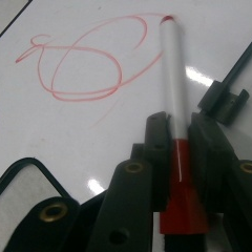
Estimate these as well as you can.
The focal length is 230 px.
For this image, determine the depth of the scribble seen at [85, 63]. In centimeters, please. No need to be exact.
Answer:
Roughly 16 cm.
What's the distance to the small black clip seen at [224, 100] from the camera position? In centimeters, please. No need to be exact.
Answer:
Roughly 10 cm.
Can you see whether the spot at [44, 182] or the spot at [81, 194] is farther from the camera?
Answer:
The spot at [44, 182].
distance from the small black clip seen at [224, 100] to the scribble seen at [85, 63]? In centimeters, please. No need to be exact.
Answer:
Roughly 10 cm.
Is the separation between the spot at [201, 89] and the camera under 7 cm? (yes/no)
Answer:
No.
